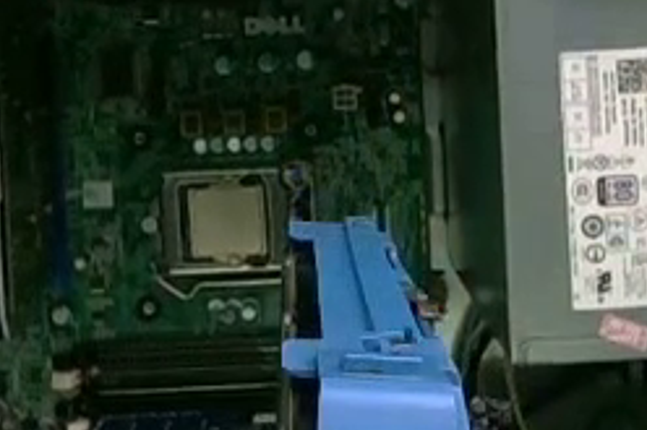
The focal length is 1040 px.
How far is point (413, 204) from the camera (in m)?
0.451
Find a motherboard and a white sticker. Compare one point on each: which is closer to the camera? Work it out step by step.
Motherboard: pixel (103, 144), depth ≈ 45.2 cm
White sticker: pixel (635, 139), depth ≈ 30.8 cm
Compare the depths: 30.8 < 45.2
Closer to the camera: white sticker
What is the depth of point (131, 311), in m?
0.453
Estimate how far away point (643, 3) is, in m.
0.307
